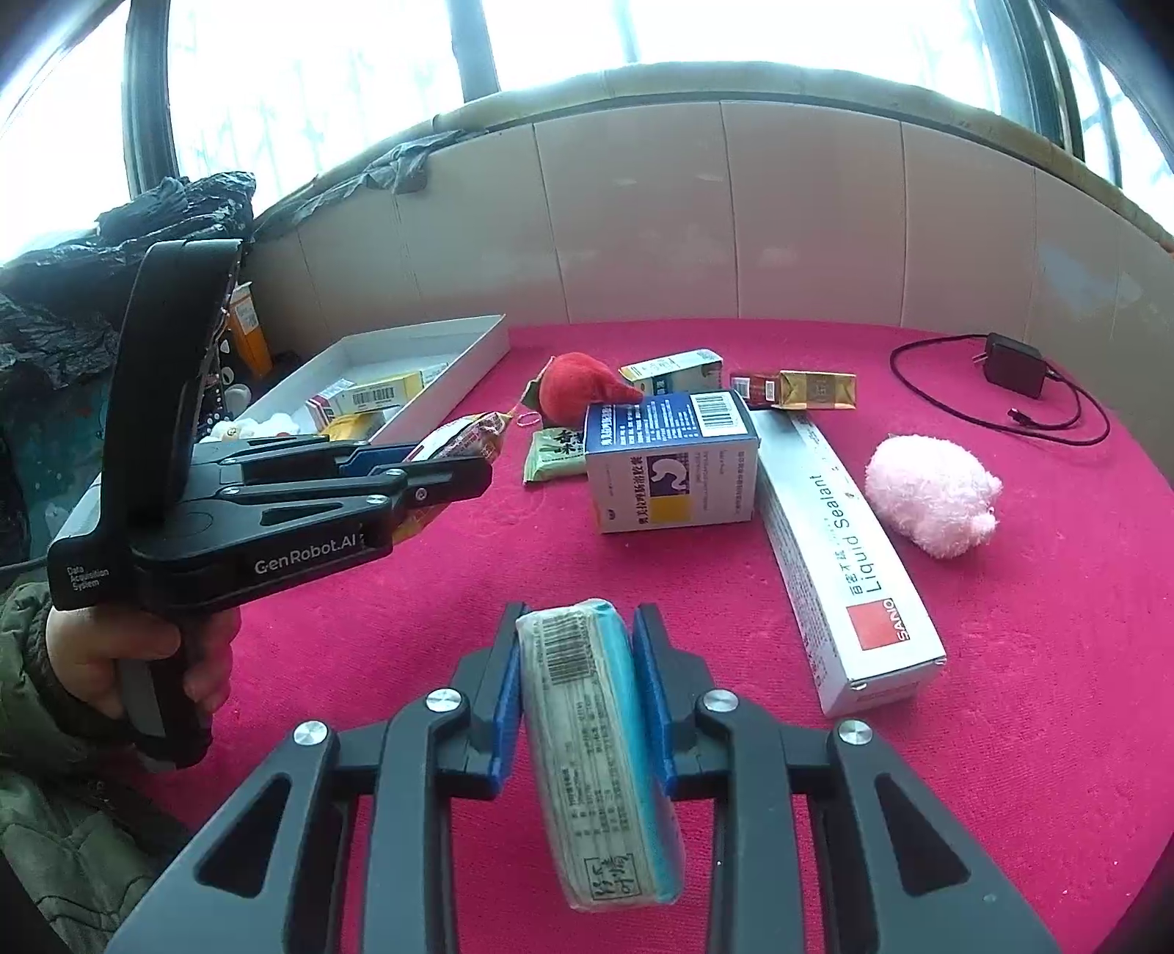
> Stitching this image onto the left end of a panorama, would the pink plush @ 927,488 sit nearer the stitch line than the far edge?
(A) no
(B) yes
B
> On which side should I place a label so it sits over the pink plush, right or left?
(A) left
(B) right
B
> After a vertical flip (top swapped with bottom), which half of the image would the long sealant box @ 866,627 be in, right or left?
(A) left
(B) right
B
